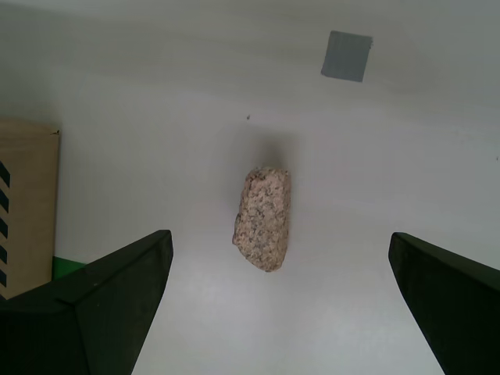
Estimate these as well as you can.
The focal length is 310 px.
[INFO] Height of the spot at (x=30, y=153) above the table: 2.7 centimeters
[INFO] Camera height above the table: 19.5 centimeters
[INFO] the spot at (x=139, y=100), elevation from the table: 0.0 centimeters
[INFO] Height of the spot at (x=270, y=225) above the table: 2.9 centimeters
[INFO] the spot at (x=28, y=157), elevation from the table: 2.8 centimeters
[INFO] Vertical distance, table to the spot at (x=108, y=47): 0.0 centimeters
